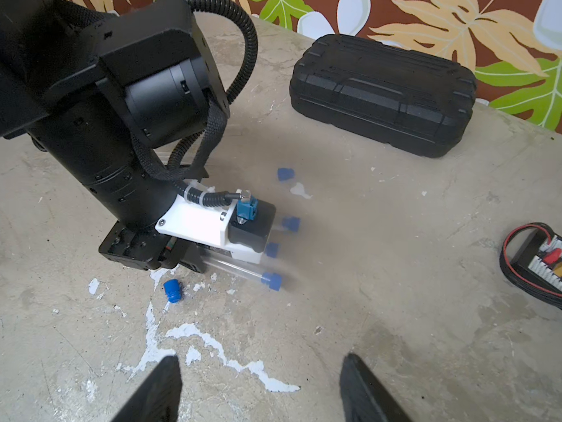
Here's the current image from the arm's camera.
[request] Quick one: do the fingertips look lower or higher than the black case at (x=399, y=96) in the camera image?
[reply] Lower.
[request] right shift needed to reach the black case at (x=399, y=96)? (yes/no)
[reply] Yes.
